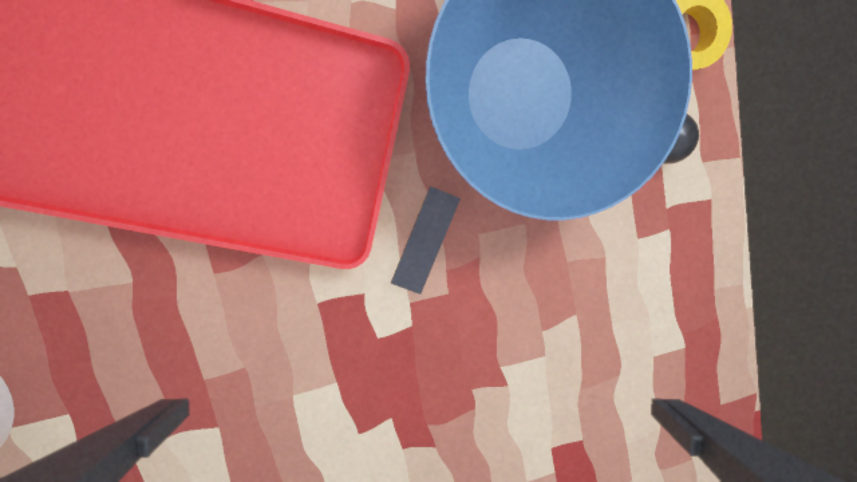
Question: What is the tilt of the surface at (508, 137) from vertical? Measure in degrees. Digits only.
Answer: 90

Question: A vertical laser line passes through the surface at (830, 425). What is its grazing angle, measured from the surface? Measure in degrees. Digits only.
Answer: 0

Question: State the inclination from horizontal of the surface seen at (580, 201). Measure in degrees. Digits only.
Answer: 71

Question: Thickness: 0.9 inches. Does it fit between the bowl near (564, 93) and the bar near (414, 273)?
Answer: Yes.

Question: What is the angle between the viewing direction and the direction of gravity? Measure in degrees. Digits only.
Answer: 14

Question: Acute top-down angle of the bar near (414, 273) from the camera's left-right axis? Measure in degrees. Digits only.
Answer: 67

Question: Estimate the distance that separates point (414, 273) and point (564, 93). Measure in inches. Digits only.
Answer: 6.8

